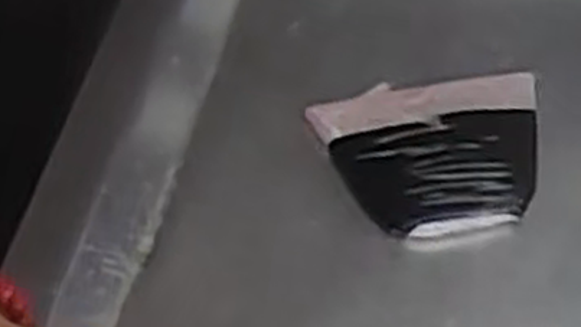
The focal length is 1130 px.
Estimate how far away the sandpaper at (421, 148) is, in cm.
41.3
